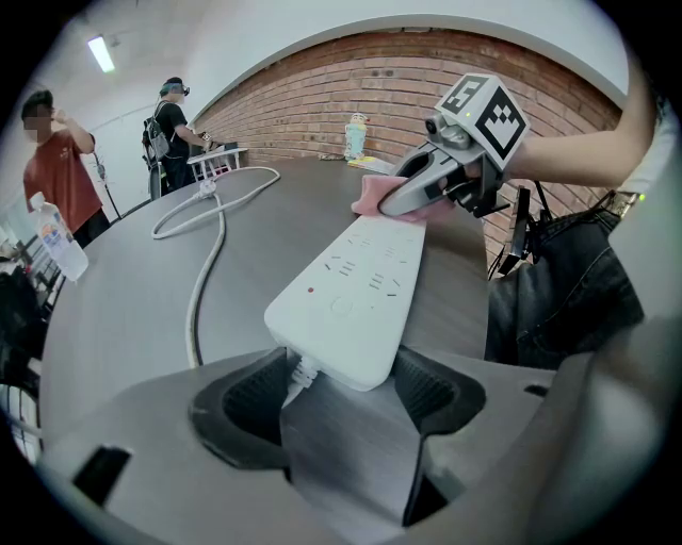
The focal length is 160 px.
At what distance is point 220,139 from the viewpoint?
161.7cm

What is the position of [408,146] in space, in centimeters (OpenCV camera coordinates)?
(30.6, -57.0, 59.8)

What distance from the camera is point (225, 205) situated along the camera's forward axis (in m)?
0.241

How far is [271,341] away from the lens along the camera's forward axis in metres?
0.110

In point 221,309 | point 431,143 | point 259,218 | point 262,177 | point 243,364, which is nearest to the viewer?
point 243,364

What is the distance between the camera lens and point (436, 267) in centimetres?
18.3

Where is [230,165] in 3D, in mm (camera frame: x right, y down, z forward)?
(-1269, -1207, 1433)

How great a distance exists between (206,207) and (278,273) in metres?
0.278

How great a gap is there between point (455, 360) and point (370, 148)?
94.5cm

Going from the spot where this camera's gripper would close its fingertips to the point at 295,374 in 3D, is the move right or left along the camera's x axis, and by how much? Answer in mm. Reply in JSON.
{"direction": "left", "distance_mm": 40}

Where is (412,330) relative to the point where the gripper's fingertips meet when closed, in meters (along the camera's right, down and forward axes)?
(0.052, -0.003, 0.014)

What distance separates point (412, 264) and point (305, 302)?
0.100 meters

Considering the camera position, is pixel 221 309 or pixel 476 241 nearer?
pixel 221 309

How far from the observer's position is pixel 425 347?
11.4 cm

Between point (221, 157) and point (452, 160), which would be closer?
point (452, 160)

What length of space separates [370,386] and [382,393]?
0.079ft

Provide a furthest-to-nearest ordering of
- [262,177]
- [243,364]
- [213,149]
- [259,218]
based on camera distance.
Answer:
[213,149]
[262,177]
[259,218]
[243,364]

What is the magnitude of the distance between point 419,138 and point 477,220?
51.0 centimetres

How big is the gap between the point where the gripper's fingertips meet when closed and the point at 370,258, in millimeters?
73

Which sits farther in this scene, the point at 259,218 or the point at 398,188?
the point at 259,218

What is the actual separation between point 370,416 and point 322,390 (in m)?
0.035

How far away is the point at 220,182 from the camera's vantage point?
388 millimetres

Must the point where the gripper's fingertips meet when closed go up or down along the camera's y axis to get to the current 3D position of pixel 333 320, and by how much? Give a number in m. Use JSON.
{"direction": "up", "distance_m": 0.023}

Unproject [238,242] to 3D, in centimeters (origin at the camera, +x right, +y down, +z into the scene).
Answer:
(-13.6, -3.8, 18.9)

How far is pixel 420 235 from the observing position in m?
0.177

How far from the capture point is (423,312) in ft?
0.450

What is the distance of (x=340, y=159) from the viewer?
685mm
